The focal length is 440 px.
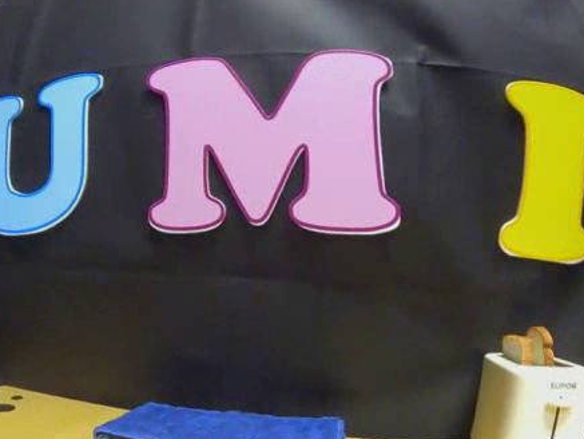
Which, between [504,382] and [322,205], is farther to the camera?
[322,205]

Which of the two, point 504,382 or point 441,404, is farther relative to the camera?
point 441,404

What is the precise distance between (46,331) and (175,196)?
389mm

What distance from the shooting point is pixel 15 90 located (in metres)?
0.715

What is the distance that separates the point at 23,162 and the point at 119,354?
45.4 centimetres

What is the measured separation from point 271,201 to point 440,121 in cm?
29.3

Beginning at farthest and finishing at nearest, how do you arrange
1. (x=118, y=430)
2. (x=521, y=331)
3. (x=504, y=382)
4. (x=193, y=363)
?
(x=193, y=363), (x=521, y=331), (x=118, y=430), (x=504, y=382)

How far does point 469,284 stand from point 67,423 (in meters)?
0.692

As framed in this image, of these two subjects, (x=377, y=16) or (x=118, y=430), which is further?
(x=377, y=16)

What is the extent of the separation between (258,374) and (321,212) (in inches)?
11.81

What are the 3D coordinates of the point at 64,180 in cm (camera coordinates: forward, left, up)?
(67.2, 38.6, 9.9)

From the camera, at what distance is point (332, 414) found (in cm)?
60.2

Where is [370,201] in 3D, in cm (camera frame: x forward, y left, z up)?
(61.3, -11.4, 3.3)

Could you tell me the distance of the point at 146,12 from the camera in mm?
706

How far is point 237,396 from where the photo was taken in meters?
0.627

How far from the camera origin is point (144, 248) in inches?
25.90

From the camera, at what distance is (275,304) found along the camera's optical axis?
0.626m

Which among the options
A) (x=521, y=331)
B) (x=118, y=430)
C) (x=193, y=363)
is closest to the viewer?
(x=118, y=430)

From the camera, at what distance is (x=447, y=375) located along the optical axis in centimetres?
58.2

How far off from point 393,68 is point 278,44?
0.187 metres

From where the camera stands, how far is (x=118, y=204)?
26.27 inches

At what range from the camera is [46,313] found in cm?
67.9

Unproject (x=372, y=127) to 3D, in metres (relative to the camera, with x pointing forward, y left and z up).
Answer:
(0.621, -0.121, 0.159)
